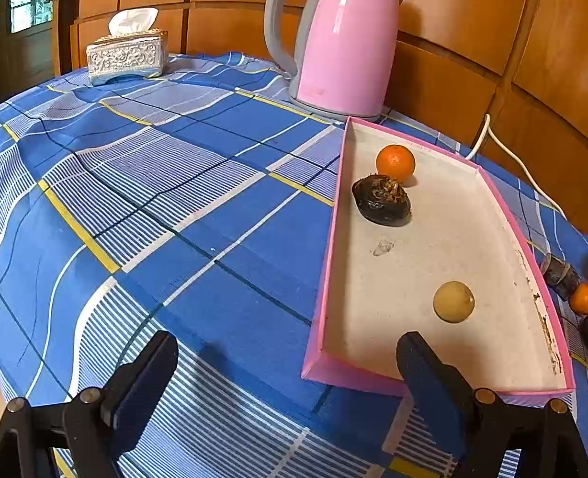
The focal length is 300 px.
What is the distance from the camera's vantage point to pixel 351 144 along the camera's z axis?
1.061 ft

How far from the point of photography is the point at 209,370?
0.125 m

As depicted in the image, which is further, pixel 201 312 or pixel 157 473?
pixel 201 312

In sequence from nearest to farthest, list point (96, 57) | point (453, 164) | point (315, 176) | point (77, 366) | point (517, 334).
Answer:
point (77, 366), point (517, 334), point (315, 176), point (453, 164), point (96, 57)

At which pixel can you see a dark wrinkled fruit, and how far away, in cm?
(381, 200), 21.6 cm

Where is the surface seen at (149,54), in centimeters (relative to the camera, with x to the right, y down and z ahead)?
(-28.5, -37.4, 45.2)

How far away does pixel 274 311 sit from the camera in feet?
0.511

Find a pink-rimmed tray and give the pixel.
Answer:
(327, 280)

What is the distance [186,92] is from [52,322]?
0.401 meters

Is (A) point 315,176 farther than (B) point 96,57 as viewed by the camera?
No

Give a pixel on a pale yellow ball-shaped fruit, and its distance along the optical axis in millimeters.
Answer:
(453, 302), 155 millimeters

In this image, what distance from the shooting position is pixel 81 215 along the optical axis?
0.178 meters

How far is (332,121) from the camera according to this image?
37.4cm

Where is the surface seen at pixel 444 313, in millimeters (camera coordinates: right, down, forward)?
(92, 45, 159)

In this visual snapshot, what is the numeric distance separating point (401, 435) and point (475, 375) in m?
0.067

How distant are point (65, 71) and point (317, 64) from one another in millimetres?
1542

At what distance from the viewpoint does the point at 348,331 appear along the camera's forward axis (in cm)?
15.3

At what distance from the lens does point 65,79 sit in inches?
18.89

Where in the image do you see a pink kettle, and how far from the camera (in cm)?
(344, 41), 31.1 cm

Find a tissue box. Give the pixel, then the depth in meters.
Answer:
(127,55), 0.435 meters

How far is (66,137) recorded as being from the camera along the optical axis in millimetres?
263

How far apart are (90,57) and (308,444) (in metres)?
0.689
